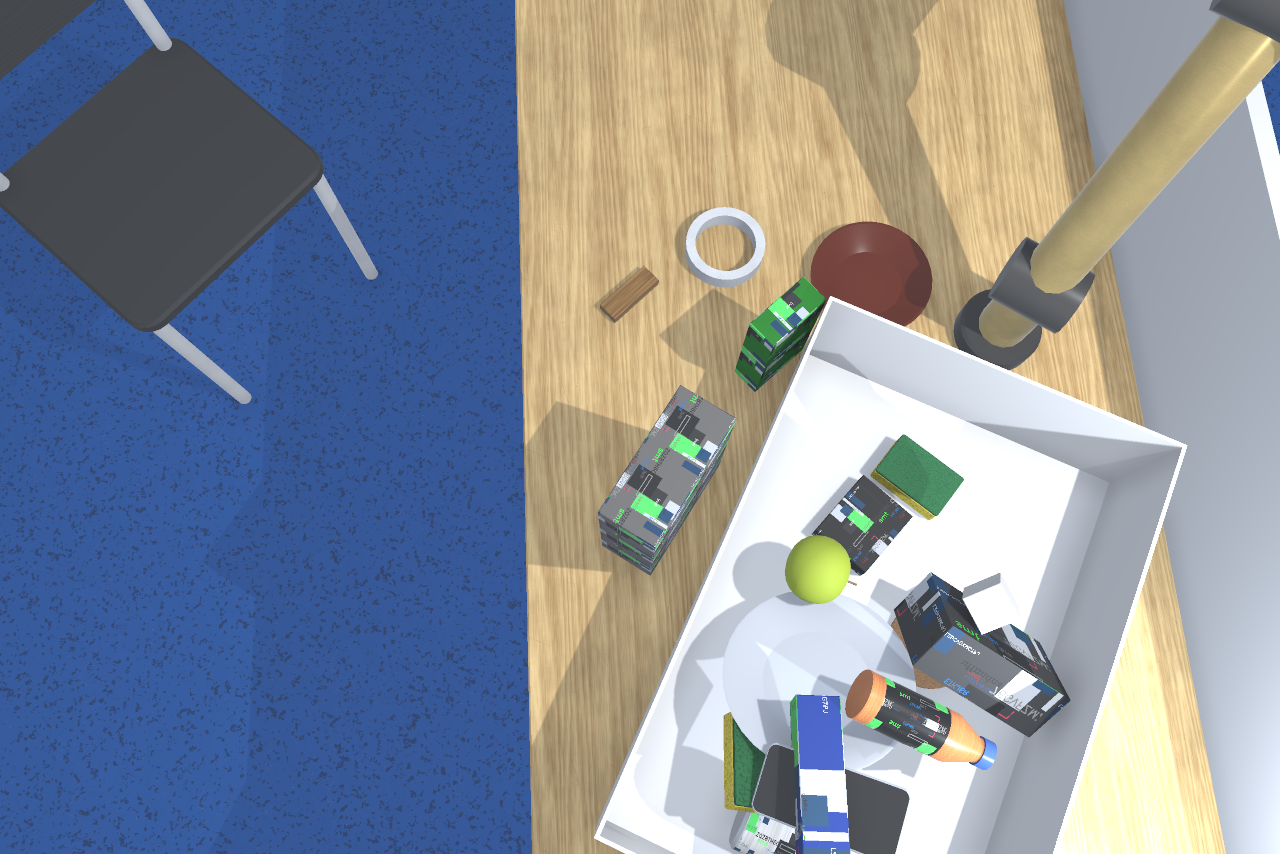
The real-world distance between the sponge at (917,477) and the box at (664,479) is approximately 348 millimetres.
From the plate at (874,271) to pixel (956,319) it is 118 millimetres.
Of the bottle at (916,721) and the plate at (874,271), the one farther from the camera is the plate.
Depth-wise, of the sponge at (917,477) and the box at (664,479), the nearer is the box.
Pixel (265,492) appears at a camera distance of 2127 millimetres.
